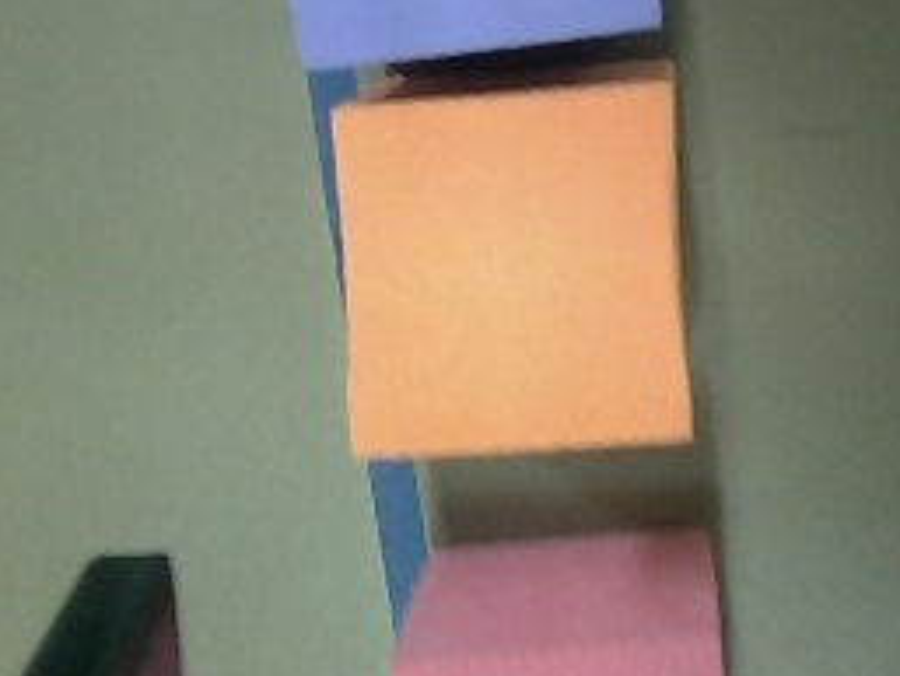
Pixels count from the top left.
**Question:** how wide the orange block near (506, 215) is (mm)? Roughly is fine. Return JSON.
**Answer:** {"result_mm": 56}

**Question:** Work out how far the orange block near (506, 215) is from the camera's viewpoint. (Unit: mm) Roughly is fine. Return JSON.
**Answer:** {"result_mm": 276}

